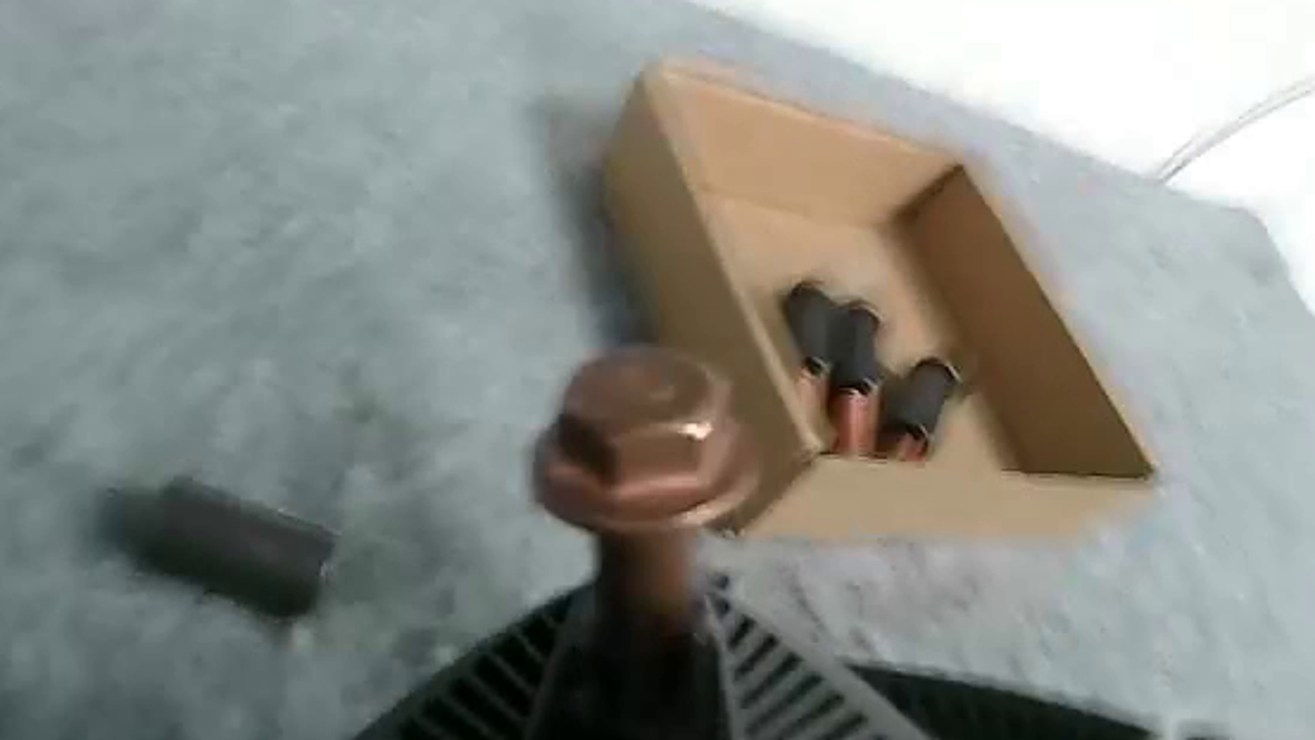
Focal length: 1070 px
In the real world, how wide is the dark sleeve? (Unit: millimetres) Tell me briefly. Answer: Probably around 18 millimeters.
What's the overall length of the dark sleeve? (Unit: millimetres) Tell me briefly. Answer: It's 46 millimeters long.
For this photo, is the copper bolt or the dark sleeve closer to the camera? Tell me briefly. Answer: The nearer one is the copper bolt.
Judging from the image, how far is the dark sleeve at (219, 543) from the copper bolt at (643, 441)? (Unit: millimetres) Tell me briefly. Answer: Best guess: 132 millimeters.
